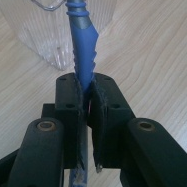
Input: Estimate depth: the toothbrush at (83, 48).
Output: 8.8 cm
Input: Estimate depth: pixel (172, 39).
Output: 26.7 cm
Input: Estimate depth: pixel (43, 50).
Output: 22.3 cm
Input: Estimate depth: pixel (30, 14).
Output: 16.7 cm
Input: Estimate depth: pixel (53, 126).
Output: 7.2 cm
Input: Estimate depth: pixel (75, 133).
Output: 8.0 cm
